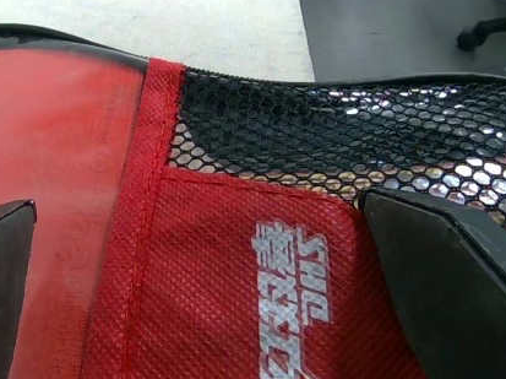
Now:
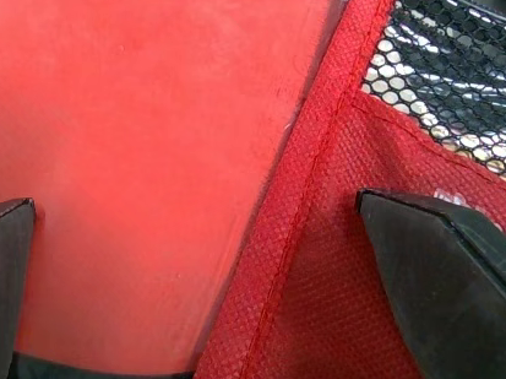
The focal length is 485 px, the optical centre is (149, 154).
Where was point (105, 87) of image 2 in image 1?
out of view
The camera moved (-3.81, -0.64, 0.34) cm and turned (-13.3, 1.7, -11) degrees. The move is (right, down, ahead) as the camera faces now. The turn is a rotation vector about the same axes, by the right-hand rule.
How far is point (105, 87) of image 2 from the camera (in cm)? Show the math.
In image 1: out of view, so can't triangulate
Depth by eye ≈ 12.2 cm
